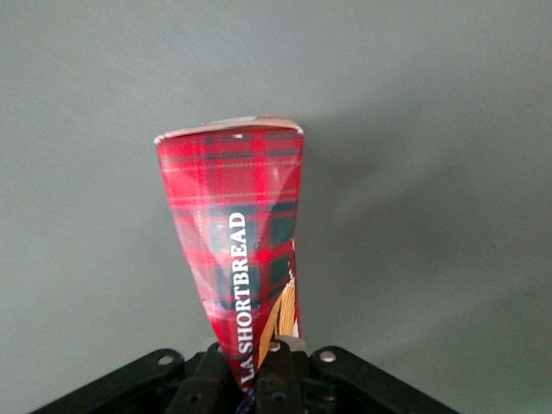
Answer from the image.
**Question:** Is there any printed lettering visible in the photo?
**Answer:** Yes, there is white lettering printed on the item in the gripper.

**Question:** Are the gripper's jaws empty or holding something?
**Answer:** The gripper's jaws are holding something.

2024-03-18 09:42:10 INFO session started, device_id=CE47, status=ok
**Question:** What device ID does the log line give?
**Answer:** The log line gives the device ID as CE47.

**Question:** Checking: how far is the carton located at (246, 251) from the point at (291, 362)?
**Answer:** 1.7 in.

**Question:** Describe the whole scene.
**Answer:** A black gripper at the bottom of the view is holding a red tartan shortbread package with white lettering and a picture of biscuits. Behind it is a plain grey surface with soft shadows on the right.

